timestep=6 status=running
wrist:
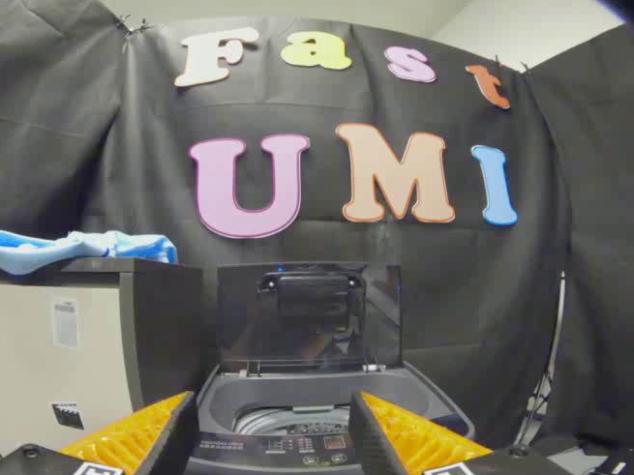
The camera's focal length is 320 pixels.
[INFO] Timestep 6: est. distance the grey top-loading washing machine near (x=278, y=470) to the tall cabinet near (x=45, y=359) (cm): 28.6
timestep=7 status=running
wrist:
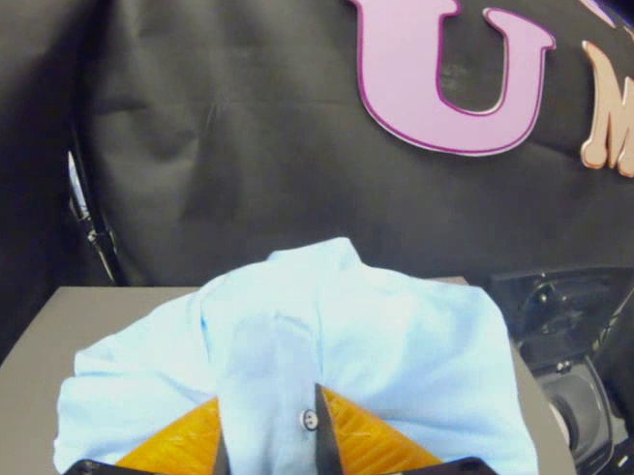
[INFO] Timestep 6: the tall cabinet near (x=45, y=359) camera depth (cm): 22.0
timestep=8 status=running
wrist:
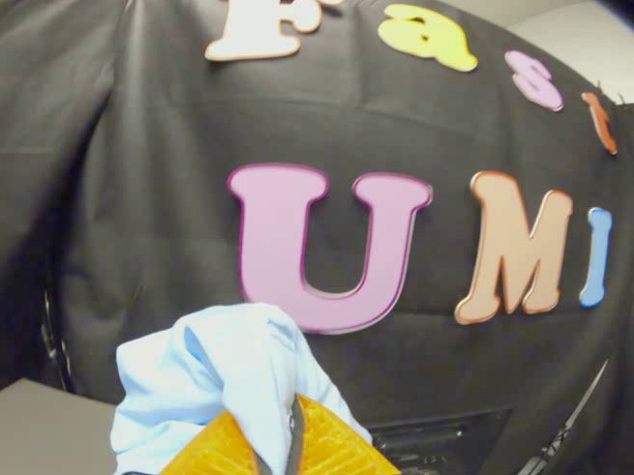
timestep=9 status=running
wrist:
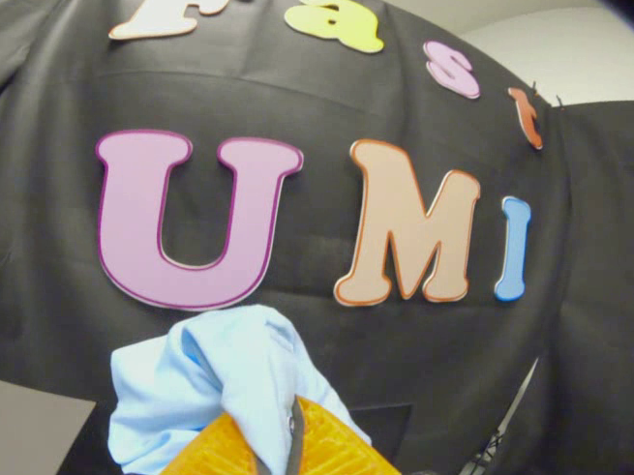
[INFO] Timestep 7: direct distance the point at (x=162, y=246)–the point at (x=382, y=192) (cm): 33.8
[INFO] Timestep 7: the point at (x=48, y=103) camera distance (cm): 23.2
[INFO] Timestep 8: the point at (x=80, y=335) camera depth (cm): 42.2
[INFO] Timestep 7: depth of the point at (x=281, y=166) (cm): 42.5
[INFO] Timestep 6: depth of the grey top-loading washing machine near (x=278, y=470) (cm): 23.3
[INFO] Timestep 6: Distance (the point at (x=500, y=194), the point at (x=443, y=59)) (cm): 63.8
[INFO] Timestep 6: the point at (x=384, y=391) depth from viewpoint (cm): 47.4
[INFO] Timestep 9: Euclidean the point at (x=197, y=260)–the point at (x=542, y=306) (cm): 92.4
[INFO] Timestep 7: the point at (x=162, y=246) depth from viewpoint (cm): 43.3
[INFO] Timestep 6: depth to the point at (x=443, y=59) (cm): 96.1
